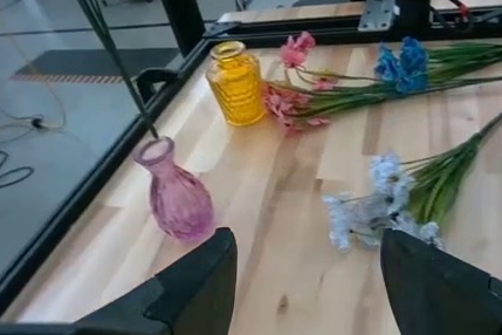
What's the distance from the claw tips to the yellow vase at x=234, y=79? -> 16.1 inches
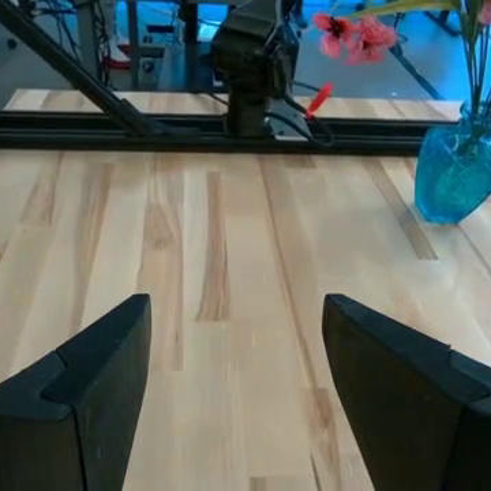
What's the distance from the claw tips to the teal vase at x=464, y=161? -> 16.9 inches
